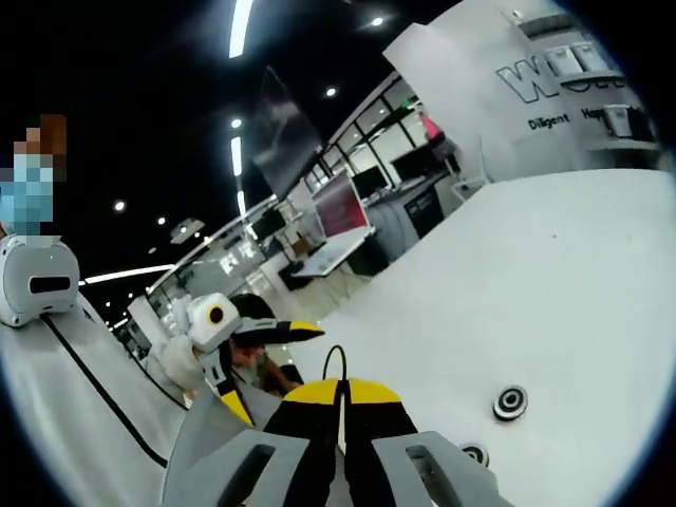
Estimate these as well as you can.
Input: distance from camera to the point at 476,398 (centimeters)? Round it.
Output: ~20 centimeters
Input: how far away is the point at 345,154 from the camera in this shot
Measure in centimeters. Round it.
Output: ~434 centimeters
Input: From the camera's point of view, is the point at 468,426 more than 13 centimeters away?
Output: Yes
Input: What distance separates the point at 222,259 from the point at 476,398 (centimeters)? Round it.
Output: ~560 centimeters
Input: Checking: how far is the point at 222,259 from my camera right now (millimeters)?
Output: ~4888 millimeters
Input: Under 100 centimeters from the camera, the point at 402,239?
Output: No
